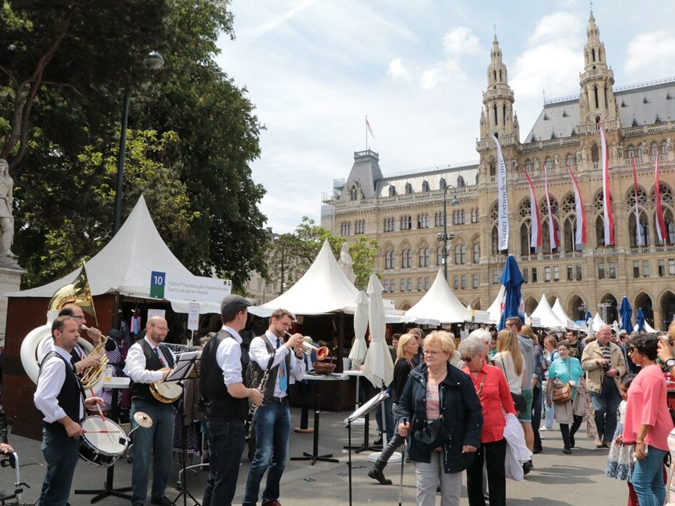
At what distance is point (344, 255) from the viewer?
20.6 metres

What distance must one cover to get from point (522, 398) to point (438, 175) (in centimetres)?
6662

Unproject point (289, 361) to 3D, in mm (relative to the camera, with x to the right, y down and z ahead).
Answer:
(-545, 1235, 6315)

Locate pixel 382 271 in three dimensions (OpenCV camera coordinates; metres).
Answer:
(5.72, 2.34, 70.39)

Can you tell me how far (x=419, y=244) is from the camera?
67894 millimetres

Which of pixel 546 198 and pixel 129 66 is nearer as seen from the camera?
pixel 129 66

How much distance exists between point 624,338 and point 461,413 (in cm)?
1541

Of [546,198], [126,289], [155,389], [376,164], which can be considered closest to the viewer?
[155,389]

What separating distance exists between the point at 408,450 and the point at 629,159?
2306 inches

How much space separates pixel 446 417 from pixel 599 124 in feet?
192

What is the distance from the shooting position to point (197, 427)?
7.06 m

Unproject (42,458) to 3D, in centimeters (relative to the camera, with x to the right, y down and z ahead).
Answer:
(-392, 274, 740)

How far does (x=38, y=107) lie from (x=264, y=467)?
1486 centimetres

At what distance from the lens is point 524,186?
59257 millimetres

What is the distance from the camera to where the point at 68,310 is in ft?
16.9

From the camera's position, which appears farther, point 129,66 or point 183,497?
point 129,66

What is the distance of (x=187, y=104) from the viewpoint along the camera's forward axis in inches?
848

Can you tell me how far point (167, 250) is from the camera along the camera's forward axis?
37.1ft

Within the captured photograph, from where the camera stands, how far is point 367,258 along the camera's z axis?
4569 centimetres

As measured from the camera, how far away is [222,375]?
14.5ft

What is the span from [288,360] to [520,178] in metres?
57.9

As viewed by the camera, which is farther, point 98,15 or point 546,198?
point 546,198

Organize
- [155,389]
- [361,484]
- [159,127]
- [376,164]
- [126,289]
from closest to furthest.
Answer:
1. [155,389]
2. [361,484]
3. [126,289]
4. [159,127]
5. [376,164]
